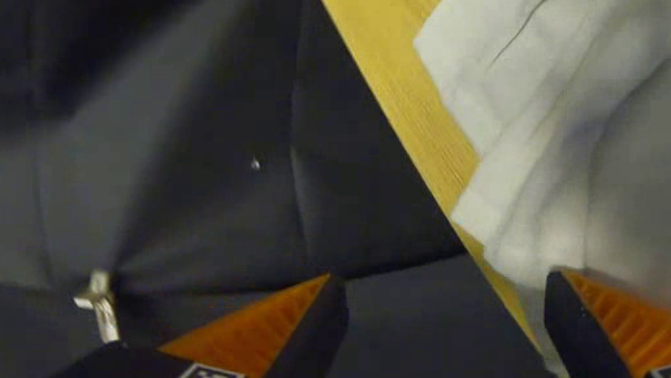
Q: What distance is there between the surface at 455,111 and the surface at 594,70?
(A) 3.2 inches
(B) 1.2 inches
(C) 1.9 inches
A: (A)
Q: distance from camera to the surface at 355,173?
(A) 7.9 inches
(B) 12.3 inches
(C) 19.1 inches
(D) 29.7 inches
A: (C)
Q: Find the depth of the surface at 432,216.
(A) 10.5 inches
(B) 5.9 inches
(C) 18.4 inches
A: (C)
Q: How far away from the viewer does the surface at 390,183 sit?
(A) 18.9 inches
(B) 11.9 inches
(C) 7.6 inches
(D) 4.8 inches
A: (A)
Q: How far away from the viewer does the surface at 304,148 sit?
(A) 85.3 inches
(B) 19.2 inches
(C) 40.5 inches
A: (B)
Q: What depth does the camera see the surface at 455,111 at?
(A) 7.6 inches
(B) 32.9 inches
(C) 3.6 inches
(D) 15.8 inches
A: (A)
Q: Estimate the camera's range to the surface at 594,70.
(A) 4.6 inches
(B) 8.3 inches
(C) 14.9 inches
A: (A)
